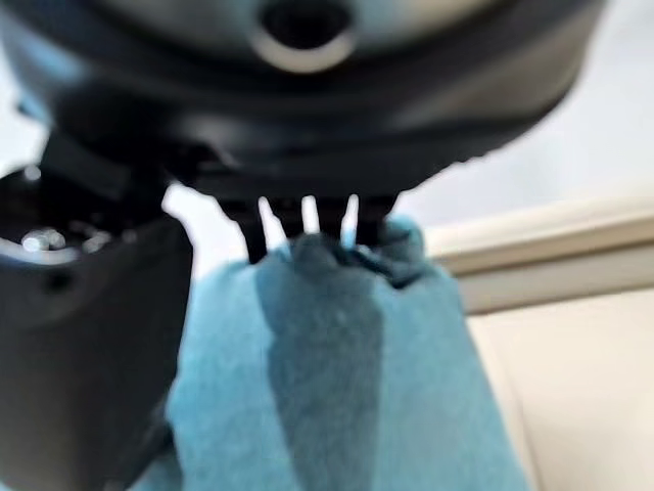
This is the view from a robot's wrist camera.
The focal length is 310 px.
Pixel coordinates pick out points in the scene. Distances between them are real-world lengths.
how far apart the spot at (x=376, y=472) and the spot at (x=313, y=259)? Around 0.068 m.
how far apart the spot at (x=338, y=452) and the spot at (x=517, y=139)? Around 0.092 m.
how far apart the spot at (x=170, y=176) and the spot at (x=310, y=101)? Around 0.034 m.
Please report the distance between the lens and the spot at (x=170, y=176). 0.063 m or so.
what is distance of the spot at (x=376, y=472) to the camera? It's 0.090 m away.
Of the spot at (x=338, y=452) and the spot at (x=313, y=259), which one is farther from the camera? the spot at (x=313, y=259)
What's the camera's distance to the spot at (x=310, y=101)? Maybe 0.047 m.
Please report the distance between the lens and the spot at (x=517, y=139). Approximately 0.062 m.
